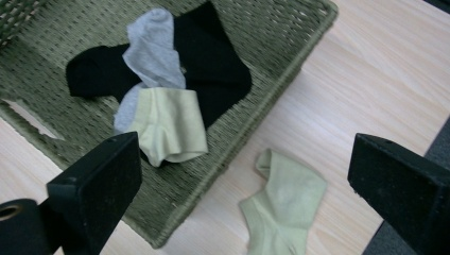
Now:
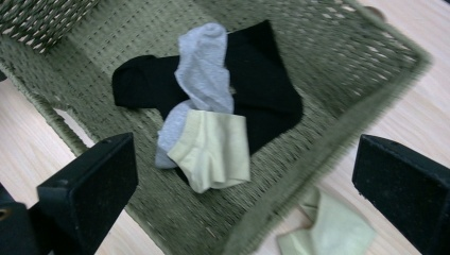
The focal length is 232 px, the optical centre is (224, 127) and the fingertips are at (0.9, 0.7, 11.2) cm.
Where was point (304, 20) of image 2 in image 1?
out of view
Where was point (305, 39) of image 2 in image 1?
[243, 14]
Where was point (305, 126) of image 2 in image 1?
[255, 95]
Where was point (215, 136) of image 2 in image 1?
[166, 110]
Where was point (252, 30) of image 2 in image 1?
[196, 12]
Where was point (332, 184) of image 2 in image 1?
[281, 142]
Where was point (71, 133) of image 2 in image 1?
[22, 120]
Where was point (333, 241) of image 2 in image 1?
[289, 196]
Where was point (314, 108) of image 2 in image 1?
[262, 78]
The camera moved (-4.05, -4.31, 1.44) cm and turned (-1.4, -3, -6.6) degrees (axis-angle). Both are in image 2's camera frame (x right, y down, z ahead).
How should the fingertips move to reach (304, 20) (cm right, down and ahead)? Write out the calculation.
Same point in image 1: out of view, so can't triangulate
Estimated depth ≈ 25.2 cm
Right of the camera = (x − centre x) × depth / focal length = (304 − 224) × 25.2 / 232 = 8.7 cm
Down from the camera = (y − centre y) × depth / focal length = (20 − 127) × 25.2 / 232 = -11.6 cm
Offset = (right, down, depth) − fingertips = (8.7, -11.6, 25.2) − (0.9, 0.7, 11.2) = (7.8, -12.3, 14.0) cm
Would closing now pinch that exact spot? no
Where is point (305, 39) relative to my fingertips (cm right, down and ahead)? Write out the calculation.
Same point in image 1: (243, 14)
Lens distortion: small
With the camera's turn undone = (243, 14) rotated by (1.4, 3, 6.6) degrees = (269, 10)
Disparity in x = 269 − 305 = -36 px
Pixels from centre = 269 − 224 = 45 px
Depth = (focal length × move right − pixels from centre × move ahead) / disparity = (232 × (-4.05) − 45 × 1.44) / (-36) = (-939.6 − 64.8) / (-36) = -1004.4 / (-36) = 27.9 cm
Right of the camera = (x − centre x) × depth / focal length = (305 − 224) × 27.9 / 232 = 9.7 cm
Down from the camera = (y − centre y) × depth / focal length = (39 − 127) × 27.9 / 232 = -10.6 cm
Offset = (right, down, depth) − fingertips = (9.7, -10.6, 27.9) − (0.9, 0.7, 11.2) = (8.8, -11.3, 16.7) cm
Would closing now pinch that exact spot? no
